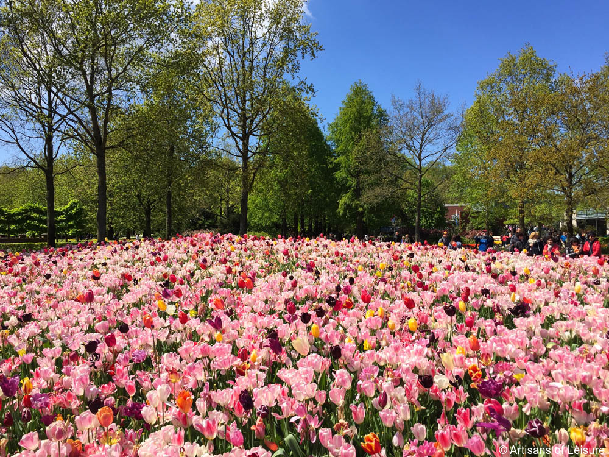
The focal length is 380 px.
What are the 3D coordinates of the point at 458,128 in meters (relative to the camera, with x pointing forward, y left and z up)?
(26.58, -10.79, 7.03)

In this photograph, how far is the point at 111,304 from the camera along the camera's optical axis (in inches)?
155

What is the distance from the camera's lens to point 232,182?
33844mm

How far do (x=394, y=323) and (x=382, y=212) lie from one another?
35.1 m

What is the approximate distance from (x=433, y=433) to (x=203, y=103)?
2352cm

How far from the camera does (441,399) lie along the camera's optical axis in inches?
81.0

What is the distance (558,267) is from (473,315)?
403cm

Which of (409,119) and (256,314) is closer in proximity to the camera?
(256,314)

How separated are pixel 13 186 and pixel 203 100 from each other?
49.9 metres

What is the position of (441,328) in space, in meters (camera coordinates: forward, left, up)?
(3.08, -1.11, -0.81)

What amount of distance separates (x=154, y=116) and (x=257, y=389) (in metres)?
20.8

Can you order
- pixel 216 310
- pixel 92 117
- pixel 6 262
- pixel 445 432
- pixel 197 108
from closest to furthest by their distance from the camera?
1. pixel 445 432
2. pixel 216 310
3. pixel 6 262
4. pixel 92 117
5. pixel 197 108

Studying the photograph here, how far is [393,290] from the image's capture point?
4.61 meters

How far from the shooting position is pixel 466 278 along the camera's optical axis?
503 centimetres

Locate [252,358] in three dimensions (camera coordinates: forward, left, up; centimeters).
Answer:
(232, 32, -79)

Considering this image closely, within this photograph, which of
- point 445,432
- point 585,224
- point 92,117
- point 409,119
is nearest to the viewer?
point 445,432

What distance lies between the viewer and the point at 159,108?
20.4 metres

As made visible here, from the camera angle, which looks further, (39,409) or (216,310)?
(216,310)

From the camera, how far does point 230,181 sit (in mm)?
32812

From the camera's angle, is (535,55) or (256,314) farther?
(535,55)

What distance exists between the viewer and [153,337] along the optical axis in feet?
9.46

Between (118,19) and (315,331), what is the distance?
20170 millimetres

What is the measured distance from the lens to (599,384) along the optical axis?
193cm
